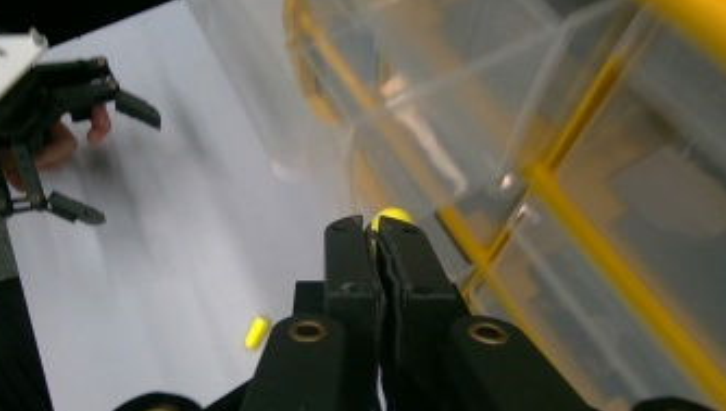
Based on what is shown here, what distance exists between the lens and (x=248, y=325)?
378 mm

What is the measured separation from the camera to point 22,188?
34.4 centimetres

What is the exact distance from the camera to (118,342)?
37.0cm

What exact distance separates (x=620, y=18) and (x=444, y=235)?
0.612ft

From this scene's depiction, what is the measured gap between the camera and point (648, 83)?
133 mm

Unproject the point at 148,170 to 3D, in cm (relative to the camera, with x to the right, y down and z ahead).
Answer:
(-21.1, -3.4, 44.9)

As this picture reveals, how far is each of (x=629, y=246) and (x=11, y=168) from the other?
0.404m

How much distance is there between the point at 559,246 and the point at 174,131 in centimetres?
39.4

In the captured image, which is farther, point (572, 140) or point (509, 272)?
point (509, 272)

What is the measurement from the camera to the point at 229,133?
0.469 m

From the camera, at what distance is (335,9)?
1.049 feet

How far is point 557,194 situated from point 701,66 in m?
0.077

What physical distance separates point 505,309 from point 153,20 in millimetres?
511

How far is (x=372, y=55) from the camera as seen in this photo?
31.4cm

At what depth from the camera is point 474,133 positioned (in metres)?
0.147

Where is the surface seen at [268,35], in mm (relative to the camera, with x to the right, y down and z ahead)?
(-108, -191, 531)

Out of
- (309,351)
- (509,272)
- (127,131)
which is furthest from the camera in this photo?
(127,131)

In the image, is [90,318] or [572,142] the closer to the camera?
[572,142]

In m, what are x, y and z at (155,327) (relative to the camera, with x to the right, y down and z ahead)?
(-0.173, 0.101, 0.377)

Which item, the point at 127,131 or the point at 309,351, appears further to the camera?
the point at 127,131

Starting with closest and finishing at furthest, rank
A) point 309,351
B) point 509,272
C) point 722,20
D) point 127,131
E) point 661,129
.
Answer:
1. point 309,351
2. point 722,20
3. point 661,129
4. point 509,272
5. point 127,131

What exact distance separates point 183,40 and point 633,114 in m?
0.507

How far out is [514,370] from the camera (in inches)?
2.49
